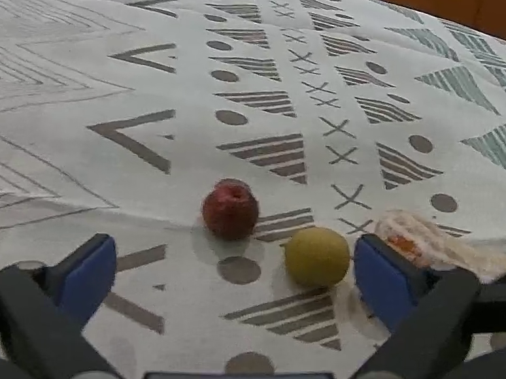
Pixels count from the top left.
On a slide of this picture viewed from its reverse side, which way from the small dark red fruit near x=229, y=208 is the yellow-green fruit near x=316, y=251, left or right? left
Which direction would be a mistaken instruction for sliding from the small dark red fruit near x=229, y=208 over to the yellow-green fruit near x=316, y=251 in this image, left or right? left
